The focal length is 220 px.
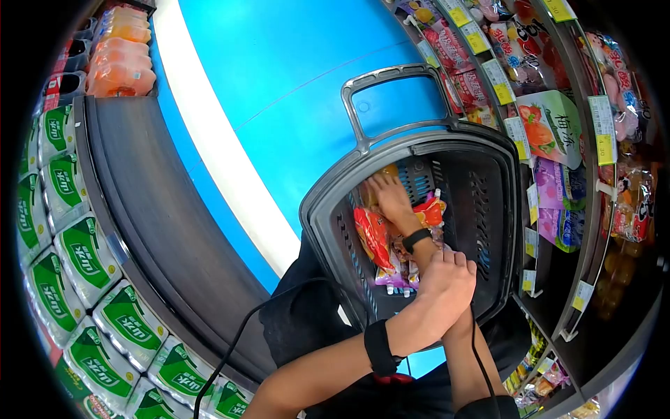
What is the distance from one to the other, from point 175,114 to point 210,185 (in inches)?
13.57

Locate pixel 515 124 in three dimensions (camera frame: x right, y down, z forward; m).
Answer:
(0.307, -0.167, 0.269)

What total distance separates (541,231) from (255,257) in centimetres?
89.8

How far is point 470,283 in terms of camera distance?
0.760 ft

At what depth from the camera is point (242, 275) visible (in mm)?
730

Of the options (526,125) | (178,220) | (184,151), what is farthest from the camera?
(184,151)

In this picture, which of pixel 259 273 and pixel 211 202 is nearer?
pixel 211 202

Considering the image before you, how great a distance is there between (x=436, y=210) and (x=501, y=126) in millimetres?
296

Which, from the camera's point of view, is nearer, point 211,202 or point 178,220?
point 178,220

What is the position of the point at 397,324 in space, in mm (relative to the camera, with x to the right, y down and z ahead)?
(54, 114, 203)

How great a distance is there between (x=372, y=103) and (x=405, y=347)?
2.044 ft

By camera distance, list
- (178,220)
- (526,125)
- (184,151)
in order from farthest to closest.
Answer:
(184,151) → (178,220) → (526,125)

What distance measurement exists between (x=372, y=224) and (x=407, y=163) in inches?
9.19

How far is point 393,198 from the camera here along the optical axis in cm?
49.9

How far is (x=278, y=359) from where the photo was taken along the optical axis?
0.255m

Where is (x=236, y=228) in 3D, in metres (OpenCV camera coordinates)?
(-0.403, 0.043, 0.721)

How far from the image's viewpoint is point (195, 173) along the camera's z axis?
2.136 feet

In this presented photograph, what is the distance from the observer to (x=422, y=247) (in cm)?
41.7

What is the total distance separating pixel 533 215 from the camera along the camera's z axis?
31.7 centimetres

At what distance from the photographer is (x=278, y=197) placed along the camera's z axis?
2.241 feet

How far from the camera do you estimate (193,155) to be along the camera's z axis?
0.626m

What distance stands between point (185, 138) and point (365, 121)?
66.2 cm
